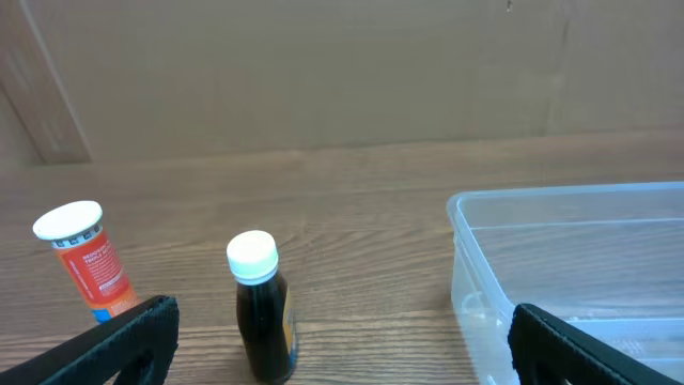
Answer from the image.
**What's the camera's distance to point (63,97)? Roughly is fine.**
I'd say 22 inches.

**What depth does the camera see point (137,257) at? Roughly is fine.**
Its depth is about 15 inches.

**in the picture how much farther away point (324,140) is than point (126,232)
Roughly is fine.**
Point (324,140) sits 8 inches further back.

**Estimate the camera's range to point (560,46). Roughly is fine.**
It's 22 inches away.

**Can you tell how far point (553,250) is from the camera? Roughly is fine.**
Maybe 12 inches.

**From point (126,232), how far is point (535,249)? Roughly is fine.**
Best guess: 18 inches.

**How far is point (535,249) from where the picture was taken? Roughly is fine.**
It's about 11 inches away.

